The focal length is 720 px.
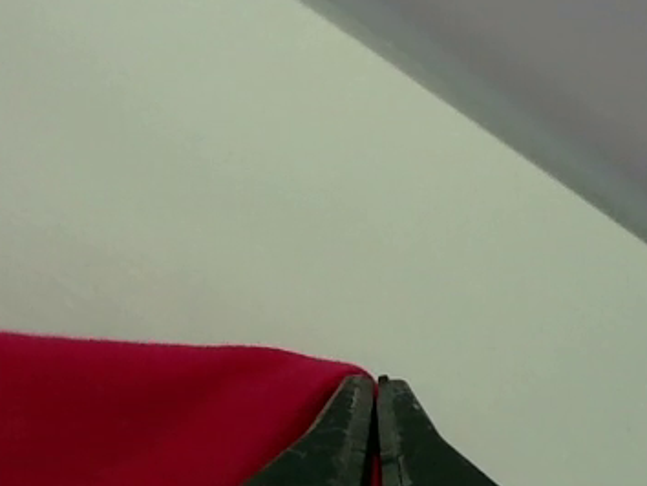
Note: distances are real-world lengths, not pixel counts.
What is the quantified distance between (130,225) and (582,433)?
0.196 meters

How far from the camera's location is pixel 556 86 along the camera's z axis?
0.372m

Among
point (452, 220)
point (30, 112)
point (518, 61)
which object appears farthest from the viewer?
point (518, 61)

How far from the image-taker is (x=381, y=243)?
29.4 cm

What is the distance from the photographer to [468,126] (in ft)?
1.137

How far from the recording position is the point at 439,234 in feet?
1.010

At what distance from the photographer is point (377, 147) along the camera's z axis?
31.7 centimetres

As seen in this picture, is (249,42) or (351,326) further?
(249,42)

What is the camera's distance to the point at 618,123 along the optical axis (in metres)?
0.372

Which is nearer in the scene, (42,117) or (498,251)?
(42,117)

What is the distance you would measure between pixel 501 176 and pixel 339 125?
0.276ft

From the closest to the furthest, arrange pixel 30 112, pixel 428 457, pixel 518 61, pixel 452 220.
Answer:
pixel 428 457 < pixel 30 112 < pixel 452 220 < pixel 518 61

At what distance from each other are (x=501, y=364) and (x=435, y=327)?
32mm

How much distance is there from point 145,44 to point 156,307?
11.3 cm

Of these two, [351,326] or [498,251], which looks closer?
[351,326]

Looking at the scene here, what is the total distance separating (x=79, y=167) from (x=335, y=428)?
19.0 cm

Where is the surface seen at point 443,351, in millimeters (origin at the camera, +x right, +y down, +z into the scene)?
(47, 43, 281)

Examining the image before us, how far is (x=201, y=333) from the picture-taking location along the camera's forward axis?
0.249 metres

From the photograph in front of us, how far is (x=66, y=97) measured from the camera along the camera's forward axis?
27.2 cm

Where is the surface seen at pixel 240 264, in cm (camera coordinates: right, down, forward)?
(-3.0, 0.8, 26.5)

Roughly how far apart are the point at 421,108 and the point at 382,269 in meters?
0.092

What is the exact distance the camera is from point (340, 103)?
32.1cm

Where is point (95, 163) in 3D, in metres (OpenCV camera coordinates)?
(-0.081, -0.028, 0.263)
